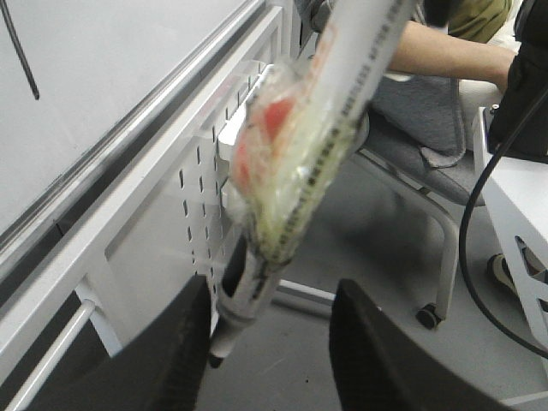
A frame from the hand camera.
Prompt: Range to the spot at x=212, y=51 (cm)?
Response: Approximately 40.4 cm.

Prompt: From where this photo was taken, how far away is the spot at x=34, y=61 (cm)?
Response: Approximately 20.6 cm.

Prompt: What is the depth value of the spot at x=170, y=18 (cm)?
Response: Approximately 31.7 cm.

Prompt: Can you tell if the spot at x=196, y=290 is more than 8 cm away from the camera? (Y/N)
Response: Y.

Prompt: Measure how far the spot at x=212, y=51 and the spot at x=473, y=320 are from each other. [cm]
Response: Approximately 104.0 cm.

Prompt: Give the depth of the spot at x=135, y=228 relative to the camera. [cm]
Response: Approximately 35.3 cm.

